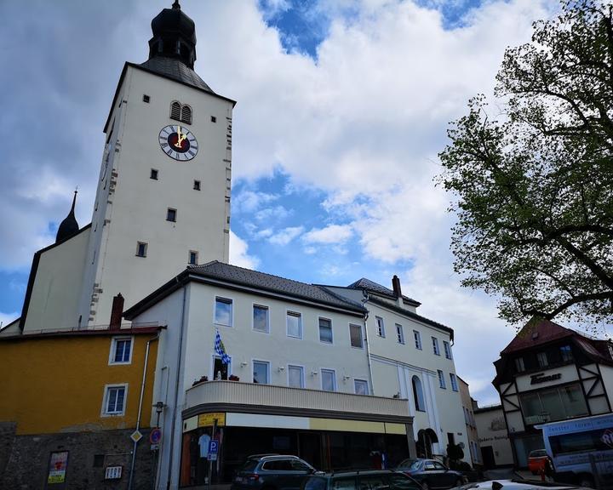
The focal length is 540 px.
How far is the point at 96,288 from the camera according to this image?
3681cm

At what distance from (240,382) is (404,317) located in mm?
19340

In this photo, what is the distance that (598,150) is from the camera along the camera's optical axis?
703 inches

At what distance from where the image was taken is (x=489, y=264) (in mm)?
20516

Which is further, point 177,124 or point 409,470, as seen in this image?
point 177,124

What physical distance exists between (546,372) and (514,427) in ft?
17.3

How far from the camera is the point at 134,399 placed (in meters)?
26.6

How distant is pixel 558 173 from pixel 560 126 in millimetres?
2516

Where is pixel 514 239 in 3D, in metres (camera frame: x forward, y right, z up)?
(19.36, 7.44, 0.20)

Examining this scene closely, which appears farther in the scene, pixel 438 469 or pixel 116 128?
pixel 116 128

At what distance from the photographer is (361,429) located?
28781mm

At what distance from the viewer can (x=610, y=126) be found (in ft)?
59.0

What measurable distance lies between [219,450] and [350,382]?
38.3 ft

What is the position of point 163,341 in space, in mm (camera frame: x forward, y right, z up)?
(28109, -7401, -5015)

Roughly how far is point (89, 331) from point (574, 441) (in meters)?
23.1

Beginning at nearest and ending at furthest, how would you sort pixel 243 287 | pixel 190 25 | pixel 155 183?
pixel 243 287, pixel 155 183, pixel 190 25

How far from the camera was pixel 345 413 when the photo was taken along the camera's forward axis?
2834 centimetres

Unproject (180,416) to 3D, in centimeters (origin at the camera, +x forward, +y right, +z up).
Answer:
(2523, -589, -799)

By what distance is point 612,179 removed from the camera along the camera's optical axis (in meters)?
17.5

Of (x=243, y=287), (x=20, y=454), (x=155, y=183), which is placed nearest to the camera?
(x=20, y=454)

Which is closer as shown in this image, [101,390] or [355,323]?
[101,390]

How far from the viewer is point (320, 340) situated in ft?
106

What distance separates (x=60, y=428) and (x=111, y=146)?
88.4 ft
